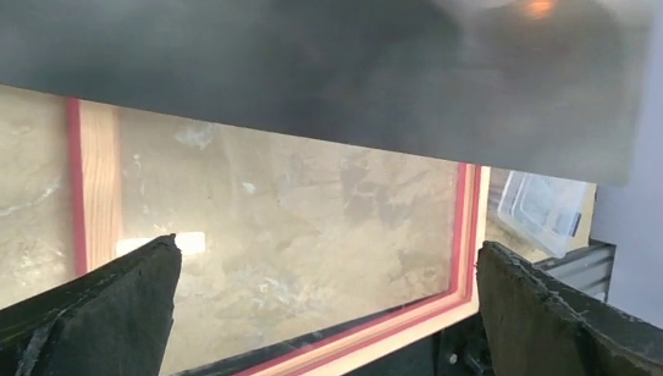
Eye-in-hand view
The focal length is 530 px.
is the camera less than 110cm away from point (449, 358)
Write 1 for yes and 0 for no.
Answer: 1
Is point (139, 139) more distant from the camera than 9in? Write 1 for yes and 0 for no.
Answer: 1
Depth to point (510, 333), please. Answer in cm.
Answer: 11.7cm
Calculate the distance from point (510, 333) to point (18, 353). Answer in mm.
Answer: 94mm
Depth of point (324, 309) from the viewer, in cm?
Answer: 38.3cm
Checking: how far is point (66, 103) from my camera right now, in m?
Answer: 0.251m
